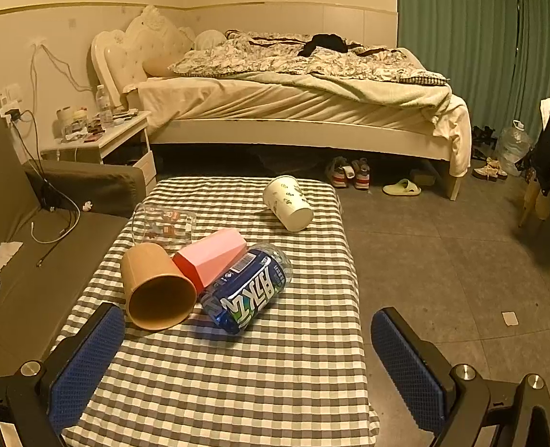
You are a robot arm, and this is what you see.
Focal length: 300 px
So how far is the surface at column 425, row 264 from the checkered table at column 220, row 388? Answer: roughly 1.135 meters
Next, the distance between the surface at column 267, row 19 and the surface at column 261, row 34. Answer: roughly 0.468 meters
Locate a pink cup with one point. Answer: column 211, row 257
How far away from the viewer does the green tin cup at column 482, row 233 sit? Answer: This photo doesn't show any green tin cup.
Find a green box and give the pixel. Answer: The camera can't see the green box from here.
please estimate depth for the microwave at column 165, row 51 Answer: I can't tell, because I don't see any microwave.
